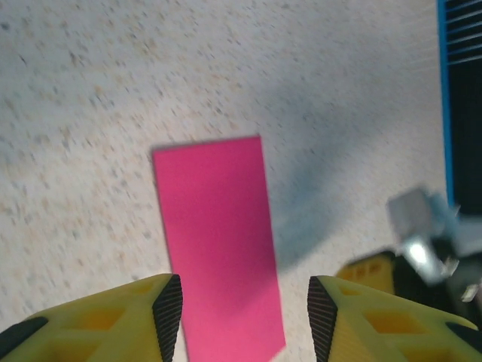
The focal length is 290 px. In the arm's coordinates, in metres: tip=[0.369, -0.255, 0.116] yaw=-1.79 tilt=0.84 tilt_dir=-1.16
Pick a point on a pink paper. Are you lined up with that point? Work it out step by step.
Pink paper: pixel (212, 185)
Where the gripper would land if it went straight down: (127, 236)
Gap right in the image ≈ 0.059 m
Gap up in the image ≈ 0.030 m
Image right, in the arm's axes = (cos(yaw), sin(yaw)) = (cos(-1.79), sin(-1.79)) = (-0.217, -0.976)
Image up, in the arm's axes = (-sin(yaw), cos(yaw)) = (0.976, -0.217)
Move = gap right × image right + gap up × image up = 0.059 × (-0.217, -0.976) + 0.030 × (0.976, -0.217) = (0.016, -0.064) m
New position = tip + move = (0.369, -0.255) + (0.016, -0.064) = (0.385, -0.319) m
Length of the move = √(0.016² + (-0.064)²) = 0.066 m
Lined up (within 0.02 m)? 0.066 ≥ 0.02, so no
